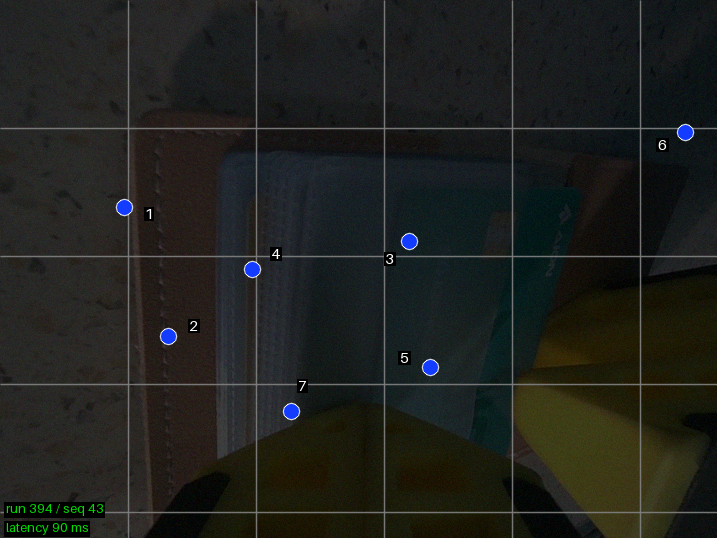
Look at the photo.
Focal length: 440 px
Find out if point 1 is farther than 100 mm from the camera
No.

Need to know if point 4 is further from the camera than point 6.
No.

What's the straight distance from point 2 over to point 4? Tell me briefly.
Looks like 19 mm.

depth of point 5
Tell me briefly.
99 mm.

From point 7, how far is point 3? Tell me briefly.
My estimate is 39 mm.

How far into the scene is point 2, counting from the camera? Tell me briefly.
Maybe 74 mm.

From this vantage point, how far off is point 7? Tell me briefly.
It's about 83 mm away.

